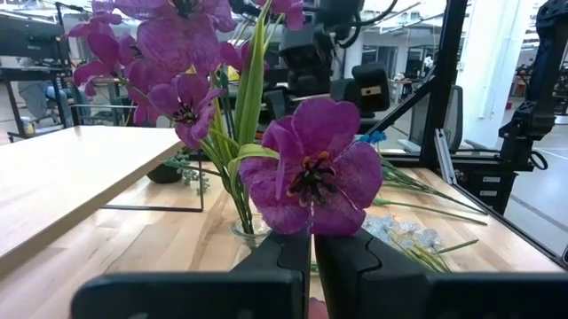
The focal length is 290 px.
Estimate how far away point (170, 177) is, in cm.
60.2
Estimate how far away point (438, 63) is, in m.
0.662
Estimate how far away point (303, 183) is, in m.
0.080
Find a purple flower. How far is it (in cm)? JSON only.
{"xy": [326, 175], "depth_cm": 8.0}
